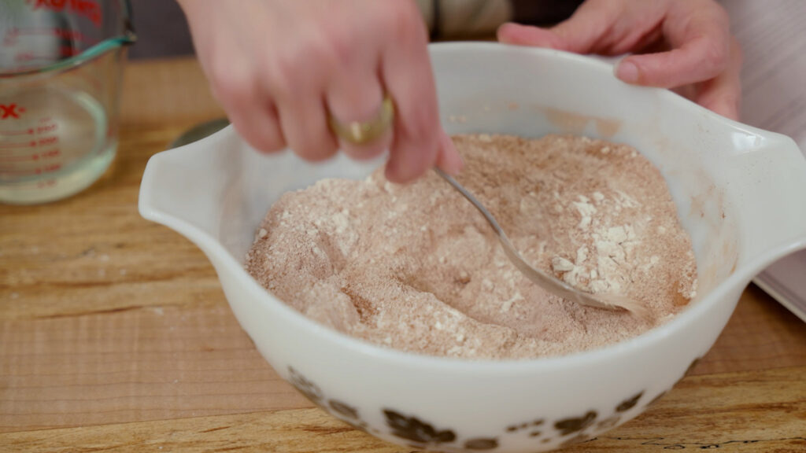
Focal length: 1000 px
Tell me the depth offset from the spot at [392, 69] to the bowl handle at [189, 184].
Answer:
by 0.057 m
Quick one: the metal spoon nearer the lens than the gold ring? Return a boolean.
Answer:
false
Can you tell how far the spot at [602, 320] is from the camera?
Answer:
Looks like 0.416 m.
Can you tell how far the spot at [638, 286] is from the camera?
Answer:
0.429 m or so.
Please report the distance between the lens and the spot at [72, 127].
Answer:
Estimated at 0.553 m.
